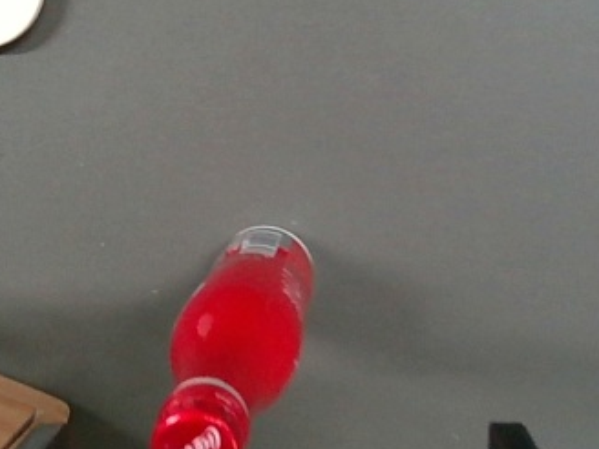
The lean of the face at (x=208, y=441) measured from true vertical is 80 deg.
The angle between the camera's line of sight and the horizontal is 78 deg.
